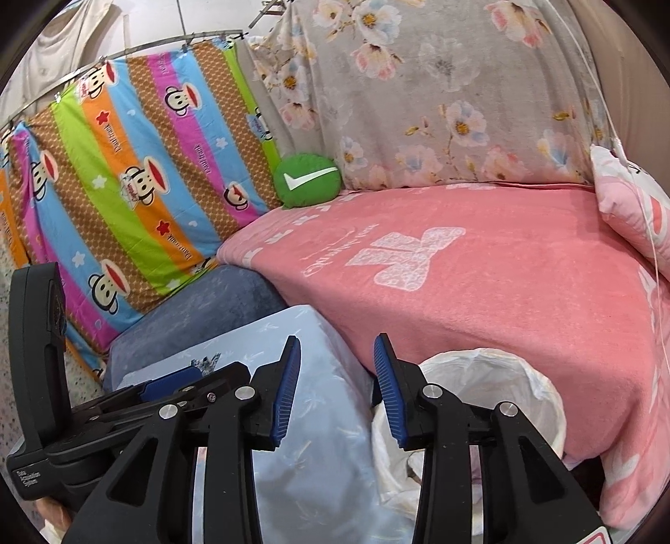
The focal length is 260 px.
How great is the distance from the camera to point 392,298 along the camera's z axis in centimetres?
46.7

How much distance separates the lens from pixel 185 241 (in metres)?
1.01

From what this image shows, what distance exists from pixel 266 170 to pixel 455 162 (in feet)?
3.04

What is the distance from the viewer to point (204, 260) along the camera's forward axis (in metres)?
1.12

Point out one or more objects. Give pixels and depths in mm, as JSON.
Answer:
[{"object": "cushion", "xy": [318, 418], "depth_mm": 338}, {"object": "bin", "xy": [523, 376], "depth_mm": 269}]

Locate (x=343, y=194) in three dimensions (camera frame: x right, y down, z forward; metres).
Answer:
(0.034, -0.458, 1.312)

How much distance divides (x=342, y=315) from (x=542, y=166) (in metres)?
0.80

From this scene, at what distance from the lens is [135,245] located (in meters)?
0.83

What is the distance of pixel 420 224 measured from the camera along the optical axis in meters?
0.69

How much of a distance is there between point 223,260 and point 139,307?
18.23 inches

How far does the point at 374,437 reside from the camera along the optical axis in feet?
0.88

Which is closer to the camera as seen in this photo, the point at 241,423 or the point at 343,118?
the point at 241,423

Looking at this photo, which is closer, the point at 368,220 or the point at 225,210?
the point at 368,220

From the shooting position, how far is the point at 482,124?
0.65 metres

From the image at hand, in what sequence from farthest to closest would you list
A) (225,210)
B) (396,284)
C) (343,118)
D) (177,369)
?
(225,210), (343,118), (177,369), (396,284)

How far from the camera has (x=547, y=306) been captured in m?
0.30

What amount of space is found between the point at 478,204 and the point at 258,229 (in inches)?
36.12

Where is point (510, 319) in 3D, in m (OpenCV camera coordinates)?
(0.258, 0.056, 0.320)
